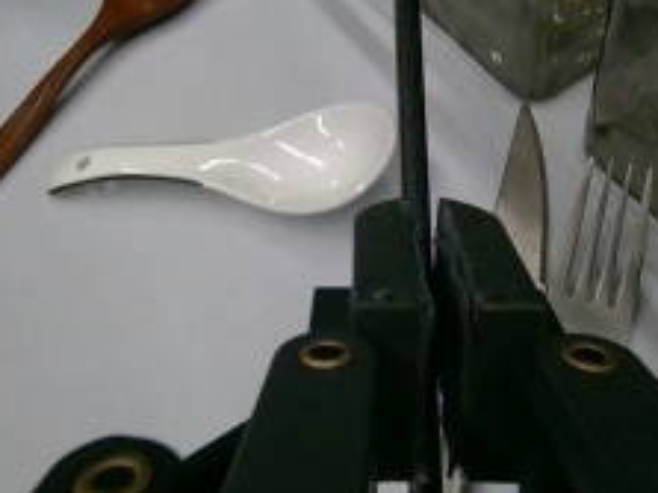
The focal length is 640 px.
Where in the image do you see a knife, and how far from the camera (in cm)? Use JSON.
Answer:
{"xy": [526, 196], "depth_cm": 20.1}

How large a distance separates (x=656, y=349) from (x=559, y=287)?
0.030m

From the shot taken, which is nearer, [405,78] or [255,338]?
[405,78]

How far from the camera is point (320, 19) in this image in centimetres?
26.4

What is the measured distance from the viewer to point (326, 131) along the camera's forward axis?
0.704 ft

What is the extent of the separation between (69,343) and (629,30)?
189mm

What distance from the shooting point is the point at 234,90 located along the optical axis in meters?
0.253

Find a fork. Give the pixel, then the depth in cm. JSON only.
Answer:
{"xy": [606, 249], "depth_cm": 18.7}

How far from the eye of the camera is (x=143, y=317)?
211mm

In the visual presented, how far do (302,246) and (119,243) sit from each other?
0.066 meters

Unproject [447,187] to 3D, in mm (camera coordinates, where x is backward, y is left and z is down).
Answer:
(-211, -39, -20)

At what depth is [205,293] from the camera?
21.0 centimetres

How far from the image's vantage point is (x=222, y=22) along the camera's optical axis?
0.275 metres

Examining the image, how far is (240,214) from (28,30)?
16.3 centimetres

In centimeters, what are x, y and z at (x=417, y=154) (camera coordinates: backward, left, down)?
(-11.1, -1.6, -1.6)

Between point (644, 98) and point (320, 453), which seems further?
point (644, 98)

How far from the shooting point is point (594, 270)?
0.185m

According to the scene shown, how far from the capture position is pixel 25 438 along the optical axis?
19.8 cm

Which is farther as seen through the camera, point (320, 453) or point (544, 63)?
point (544, 63)

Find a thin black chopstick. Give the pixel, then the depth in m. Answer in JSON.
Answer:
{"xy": [408, 72], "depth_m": 0.125}
